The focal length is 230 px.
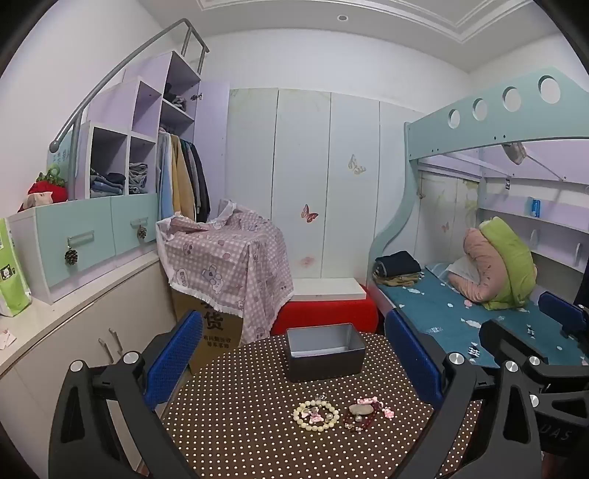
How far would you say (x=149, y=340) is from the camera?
0.781 metres

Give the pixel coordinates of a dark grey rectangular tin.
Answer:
[325,352]

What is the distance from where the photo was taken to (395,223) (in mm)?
1678

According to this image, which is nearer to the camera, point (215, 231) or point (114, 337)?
point (114, 337)

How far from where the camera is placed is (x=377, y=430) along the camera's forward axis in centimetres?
25.3

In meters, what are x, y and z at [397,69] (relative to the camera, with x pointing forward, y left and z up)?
(1.393, -0.899, 1.565)

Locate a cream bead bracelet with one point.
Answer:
(316, 415)

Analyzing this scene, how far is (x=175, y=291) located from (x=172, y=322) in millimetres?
172

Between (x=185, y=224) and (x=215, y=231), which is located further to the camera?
(x=215, y=231)

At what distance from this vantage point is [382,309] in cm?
144.6

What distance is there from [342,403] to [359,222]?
150.9 centimetres

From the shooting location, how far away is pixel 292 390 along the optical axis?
13.99 inches

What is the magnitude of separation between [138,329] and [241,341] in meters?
0.446

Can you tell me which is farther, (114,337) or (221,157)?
(221,157)

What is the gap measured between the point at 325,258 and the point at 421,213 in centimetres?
90.2

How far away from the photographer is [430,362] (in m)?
0.068

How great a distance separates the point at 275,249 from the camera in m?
1.355

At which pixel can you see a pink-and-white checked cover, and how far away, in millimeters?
(228, 258), 924 millimeters

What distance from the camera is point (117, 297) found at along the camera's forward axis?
612 millimetres

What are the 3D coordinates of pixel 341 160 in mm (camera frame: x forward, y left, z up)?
(1590, -341, 642)
